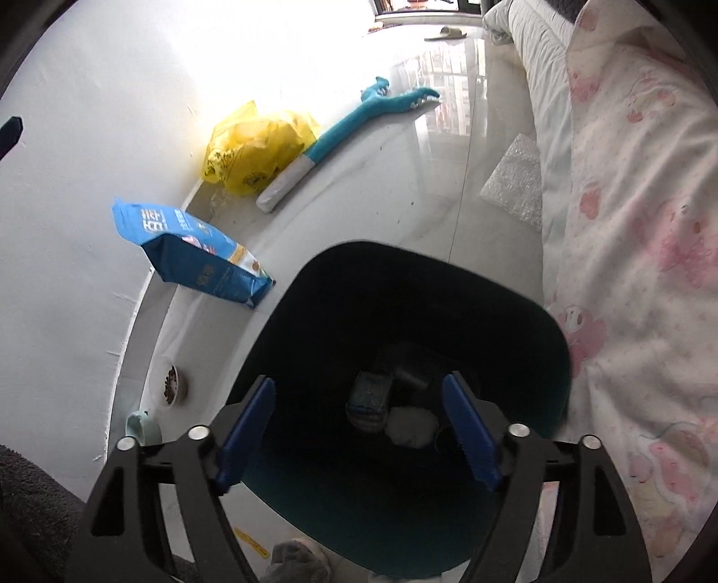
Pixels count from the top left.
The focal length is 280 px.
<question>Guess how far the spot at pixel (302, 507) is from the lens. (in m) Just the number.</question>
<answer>0.172</answer>
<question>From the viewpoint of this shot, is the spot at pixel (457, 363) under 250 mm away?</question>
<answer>no</answer>
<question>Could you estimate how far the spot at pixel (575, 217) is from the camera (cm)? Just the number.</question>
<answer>16.1</answer>
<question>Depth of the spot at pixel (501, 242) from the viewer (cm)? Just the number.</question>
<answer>46.6</answer>
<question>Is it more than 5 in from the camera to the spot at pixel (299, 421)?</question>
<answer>yes</answer>
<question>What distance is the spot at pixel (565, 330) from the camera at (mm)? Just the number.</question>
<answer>153</answer>
